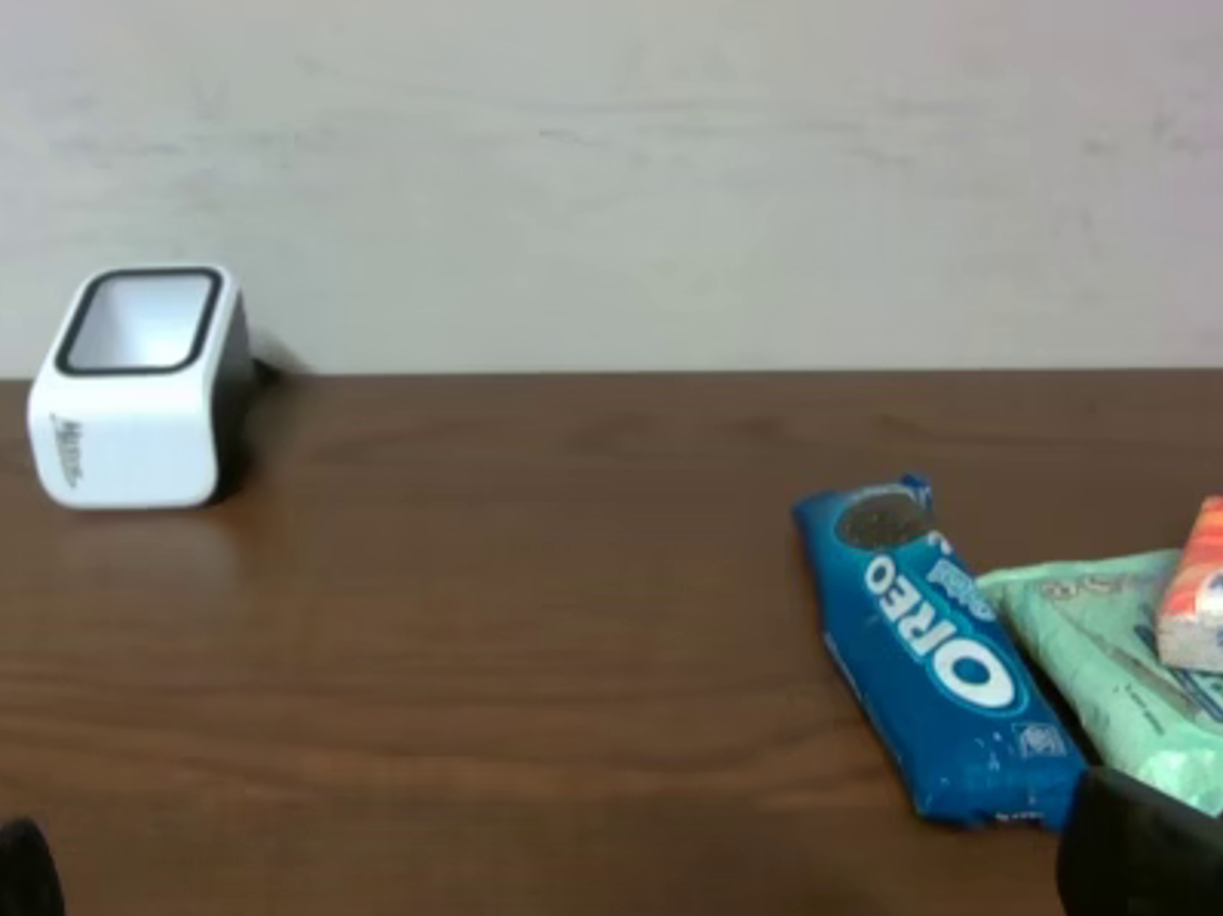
[request] Tell me if the blue packet at [918, 641] would slide into a 2.2 cm opening without touching the sides. Yes or no?
[reply] No.
